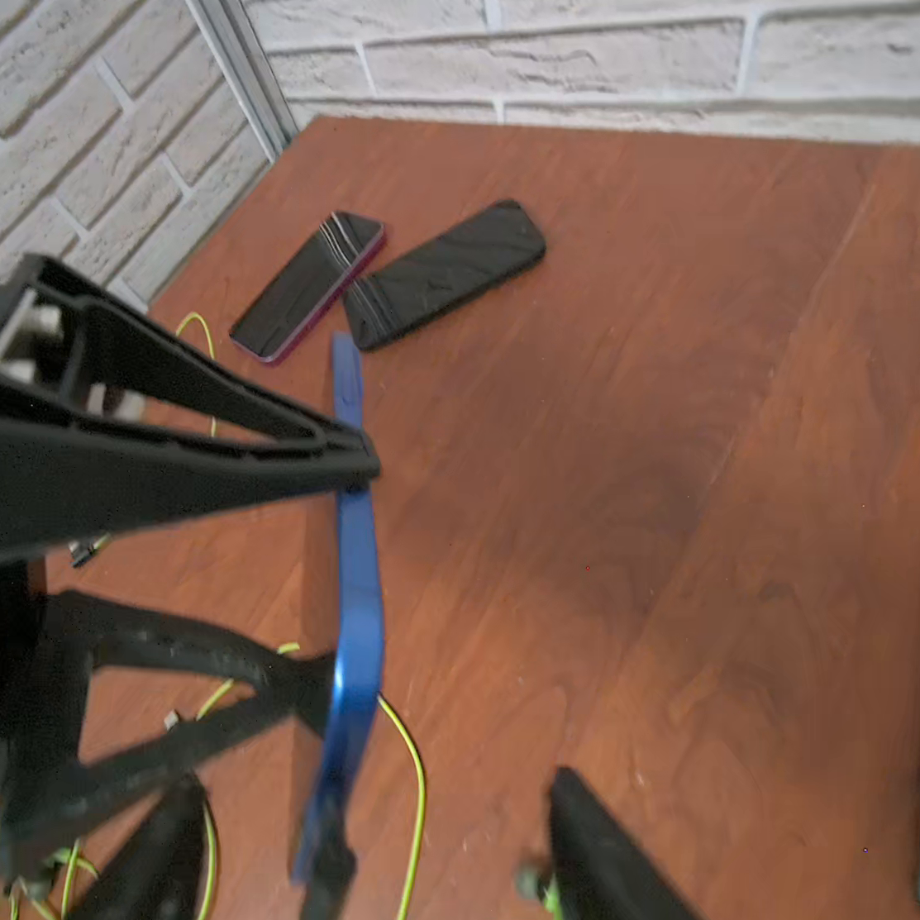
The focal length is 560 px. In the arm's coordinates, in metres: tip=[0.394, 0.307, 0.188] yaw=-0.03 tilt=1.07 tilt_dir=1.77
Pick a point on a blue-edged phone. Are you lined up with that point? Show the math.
Blue-edged phone: pixel (359, 603)
Where the gripper would land, going straight down: (534, 839)
Offset right in the picture ≈ -0.001 m
Offset up in the picture ≈ 0.030 m
Picture right, in the arm's axes = (cos(yaw), sin(yaw)) = (cos(-0.03), sin(-0.03)) = (1.000, -0.030)
Picture up, in the arm's axes = (-sin(yaw), cos(yaw)) = (0.030, 1.000)
Move = offset right * picture right + offset up * picture up = -0.001 * (1.000, -0.030) + 0.030 * (0.030, 1.000) = (0.000, 0.030) m
Goal = tip + move = (0.394, 0.307) + (0.000, 0.030) = (0.394, 0.337) m
Length of the move = sqrt(0.000^2 + 0.030^2) = 0.030 m
Lined up (within 0.02 m)? 0.030 >= 0.02, so no
